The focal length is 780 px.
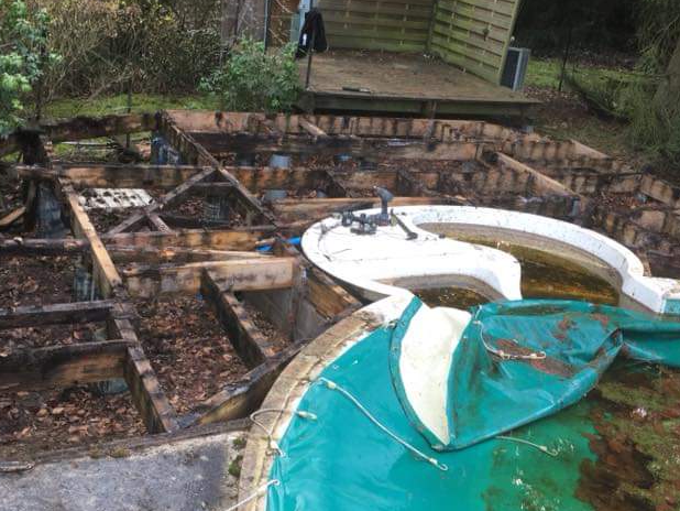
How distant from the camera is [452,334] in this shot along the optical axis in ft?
17.0

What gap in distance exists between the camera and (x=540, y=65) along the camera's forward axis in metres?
17.6

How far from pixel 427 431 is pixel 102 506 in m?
1.63

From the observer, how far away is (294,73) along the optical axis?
10.4m

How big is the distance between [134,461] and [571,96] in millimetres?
13097

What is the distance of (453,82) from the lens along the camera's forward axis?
12.3 meters

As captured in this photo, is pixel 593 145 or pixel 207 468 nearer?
pixel 207 468

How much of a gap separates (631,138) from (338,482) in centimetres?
949

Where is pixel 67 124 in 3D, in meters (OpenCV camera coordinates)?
(-2.90, -1.40, 8.41)

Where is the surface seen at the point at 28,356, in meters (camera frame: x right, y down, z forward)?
(-1.69, 0.54, 4.36)

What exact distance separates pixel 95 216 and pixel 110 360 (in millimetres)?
3416

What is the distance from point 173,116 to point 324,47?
11.5 ft

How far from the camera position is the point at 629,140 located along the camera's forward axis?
1168 cm

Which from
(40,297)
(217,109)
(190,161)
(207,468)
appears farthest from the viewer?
(217,109)

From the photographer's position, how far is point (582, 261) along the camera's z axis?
23.7 feet

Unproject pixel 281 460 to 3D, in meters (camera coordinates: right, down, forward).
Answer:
(-0.27, 0.96, 3.77)

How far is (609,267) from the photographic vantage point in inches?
276

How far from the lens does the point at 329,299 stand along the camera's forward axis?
18.7ft

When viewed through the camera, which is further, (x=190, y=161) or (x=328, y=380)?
(x=190, y=161)

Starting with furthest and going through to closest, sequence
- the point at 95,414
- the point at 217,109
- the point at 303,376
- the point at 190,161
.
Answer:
the point at 217,109 → the point at 190,161 → the point at 95,414 → the point at 303,376

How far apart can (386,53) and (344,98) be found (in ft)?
12.1

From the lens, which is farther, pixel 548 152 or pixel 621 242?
pixel 548 152

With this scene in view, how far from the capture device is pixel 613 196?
903 cm
